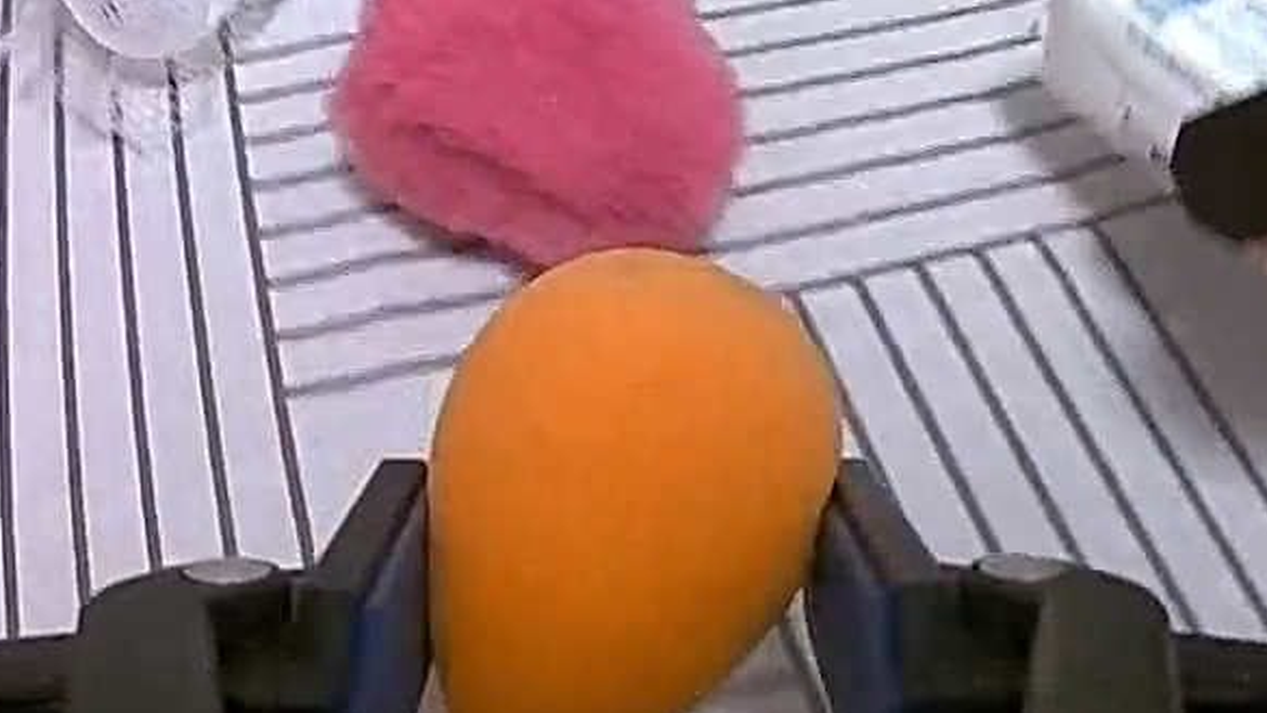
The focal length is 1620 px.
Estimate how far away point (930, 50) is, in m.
0.28
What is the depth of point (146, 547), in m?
0.20
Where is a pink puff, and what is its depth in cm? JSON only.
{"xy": [538, 100], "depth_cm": 22.3}
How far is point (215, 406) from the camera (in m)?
0.22
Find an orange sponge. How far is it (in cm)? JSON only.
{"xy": [633, 443], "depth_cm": 13.6}
